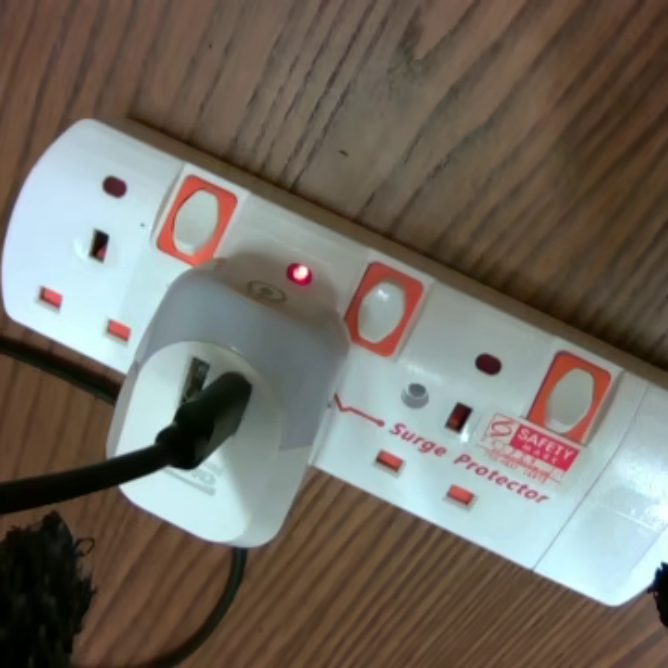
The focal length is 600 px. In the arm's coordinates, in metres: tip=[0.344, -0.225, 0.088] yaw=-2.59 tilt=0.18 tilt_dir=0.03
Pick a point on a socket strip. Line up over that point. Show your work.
Socket strip: pixel (505, 425)
Going straight down, the gripper lands at: (426, 381)
Error right in the picture ≈ 0.021 m
Error up in the picture ≈ -0.011 m
Picture right, in the arm's axes = (cos(yaw), sin(yaw)) = (cos(-2.59), sin(-2.59)) = (-0.852, -0.524)
Picture up, in the arm's axes = (-sin(yaw), cos(yaw)) = (0.524, -0.852)
Move = error right * picture right + error up * picture up = 0.021 * (-0.852, -0.524) + (-0.011) * (0.524, -0.852) = (-0.024, -0.002) m
New position = tip + move = (0.344, -0.225) + (-0.024, -0.002) = (0.320, -0.227) m
Length of the move = sqrt((-0.024)^2 + (-0.002)^2) = 0.024 m
Lined up before moving (within 0.02 m)? 0.024 >= 0.02, so no
